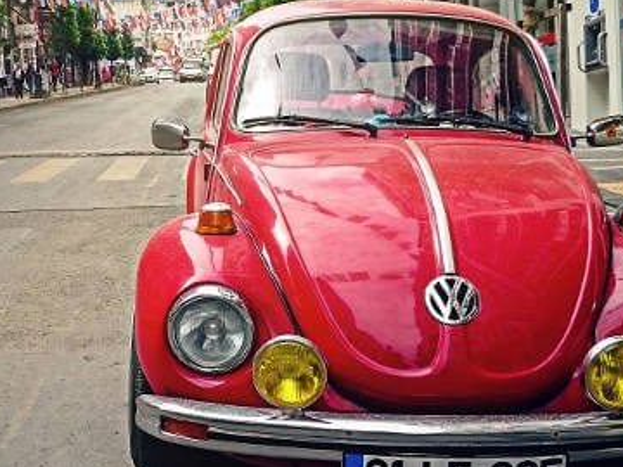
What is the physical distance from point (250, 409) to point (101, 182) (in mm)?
10313

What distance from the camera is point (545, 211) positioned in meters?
3.64

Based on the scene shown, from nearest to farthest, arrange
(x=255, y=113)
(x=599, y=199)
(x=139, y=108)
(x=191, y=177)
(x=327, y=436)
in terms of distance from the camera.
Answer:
(x=327, y=436) < (x=599, y=199) < (x=255, y=113) < (x=191, y=177) < (x=139, y=108)

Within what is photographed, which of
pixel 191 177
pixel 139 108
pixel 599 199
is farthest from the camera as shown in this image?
pixel 139 108

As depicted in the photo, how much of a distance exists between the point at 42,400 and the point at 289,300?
175 cm

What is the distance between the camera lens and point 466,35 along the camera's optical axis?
192 inches

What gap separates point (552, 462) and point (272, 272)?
941 millimetres

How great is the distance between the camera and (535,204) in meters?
3.67

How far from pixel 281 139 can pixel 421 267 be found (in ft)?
4.28

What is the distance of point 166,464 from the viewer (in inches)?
138

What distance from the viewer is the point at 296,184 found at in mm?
3845

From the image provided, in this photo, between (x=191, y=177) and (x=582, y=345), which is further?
(x=191, y=177)

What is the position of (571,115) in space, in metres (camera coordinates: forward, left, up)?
(23.28, -5.16, 2.36)

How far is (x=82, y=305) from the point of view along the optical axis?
6.50 meters

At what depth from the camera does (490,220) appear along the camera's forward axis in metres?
3.53

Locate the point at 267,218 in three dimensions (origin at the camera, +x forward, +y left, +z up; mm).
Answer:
(3644, 140, 47)

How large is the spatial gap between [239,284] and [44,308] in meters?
3.35

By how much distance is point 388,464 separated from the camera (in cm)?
306

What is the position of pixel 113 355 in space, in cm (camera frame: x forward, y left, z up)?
(537, 93, -58)

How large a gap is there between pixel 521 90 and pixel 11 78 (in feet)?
191

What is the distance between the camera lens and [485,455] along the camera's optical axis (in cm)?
306

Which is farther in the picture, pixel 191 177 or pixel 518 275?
pixel 191 177

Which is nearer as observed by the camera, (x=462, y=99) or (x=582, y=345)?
(x=582, y=345)
